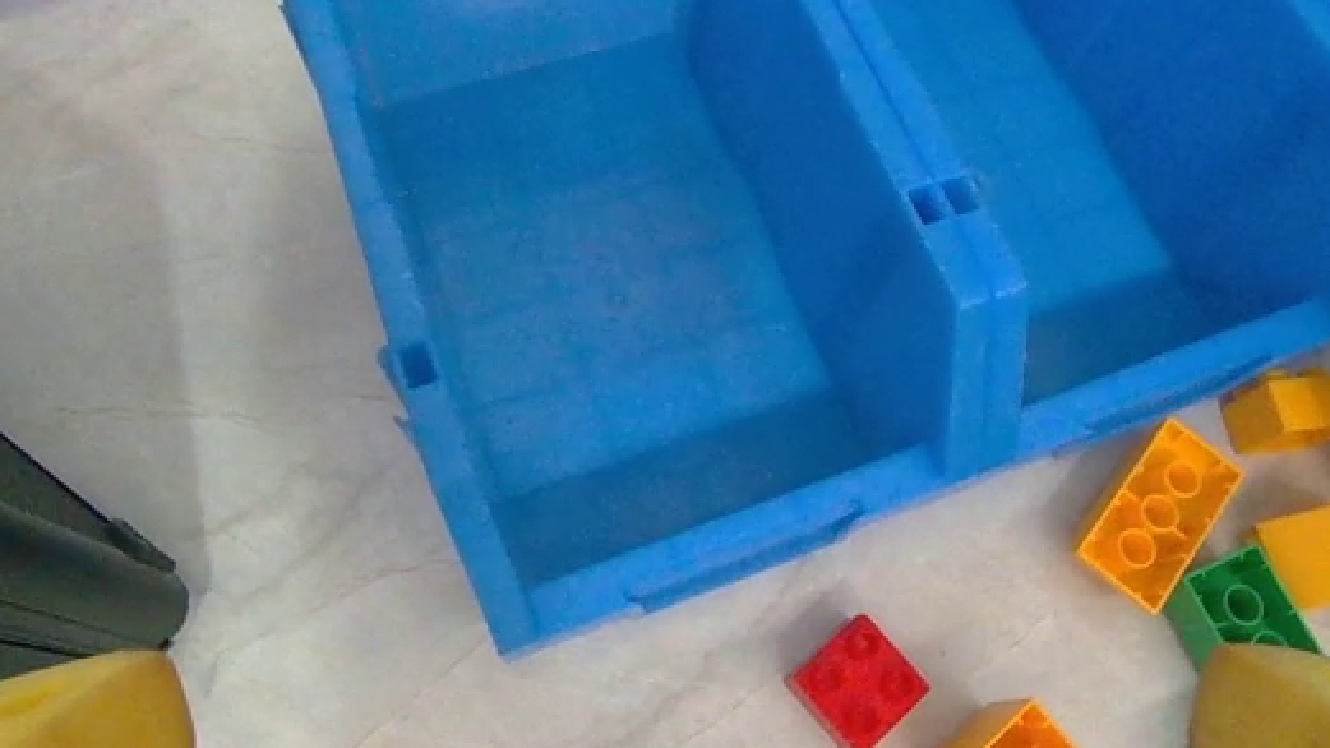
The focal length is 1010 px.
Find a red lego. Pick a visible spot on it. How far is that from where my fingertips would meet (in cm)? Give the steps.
Where the fingertips would meet: at (688, 704), depth ≈ 9.3 cm
Red lego: at (856, 685), depth ≈ 31.5 cm
Forward = object depth - fingertip depth = 31.5 - 9.3 = 22.2 cm
Right of the fingertips ≈ 5.5 cm
Down from the fingertips ≈ 7.8 cm
Total distance = √(forward² + right² + down²) = √(22.2² + 5.5² + 7.8²) = 24.2 cm
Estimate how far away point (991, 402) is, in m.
0.289
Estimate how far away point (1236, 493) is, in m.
0.368
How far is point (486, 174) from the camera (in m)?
0.390
